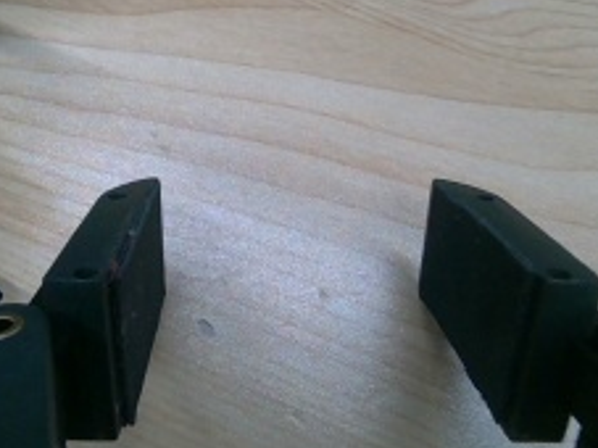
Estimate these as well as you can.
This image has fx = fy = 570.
Of point (433, 425) and point (235, 148), the one farther from the camera is point (235, 148).
The straight-line distance between point (570, 11) and point (235, 148) is 0.096 meters.
Point (256, 146) appears at a camera distance of 0.124 meters.
The distance from point (256, 146) to point (409, 96) is 0.038 meters.
The Euclidean distance from point (246, 399) to point (435, 296) measures 0.038 meters.
The distance between the camera and point (246, 399) comes out to 0.100 meters.
Relative to the camera, point (409, 96) sits at a depth of 0.134 meters.
